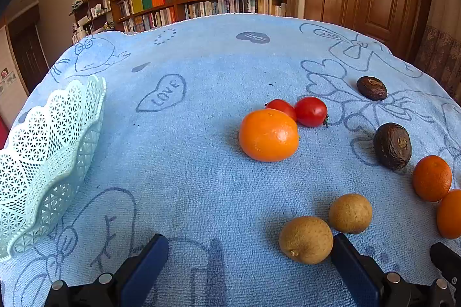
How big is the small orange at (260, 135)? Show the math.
Physical span: about 3.9 cm
Edges: (238, 135), (298, 135)
Span in pixels = 298 - 238 = 60 px
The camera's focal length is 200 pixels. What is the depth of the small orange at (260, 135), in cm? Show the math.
Depth = focal length * physical span / span in pixels = 200 * 3.9 / 60 = 13.0 cm
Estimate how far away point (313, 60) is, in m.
0.246
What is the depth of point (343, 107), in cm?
18.3
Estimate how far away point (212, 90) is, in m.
0.199
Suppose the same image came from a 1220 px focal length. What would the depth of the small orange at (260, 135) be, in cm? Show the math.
Depth = focal length * physical span / span in pixels = 1220 * 3.9 / 60 = 79.3 cm
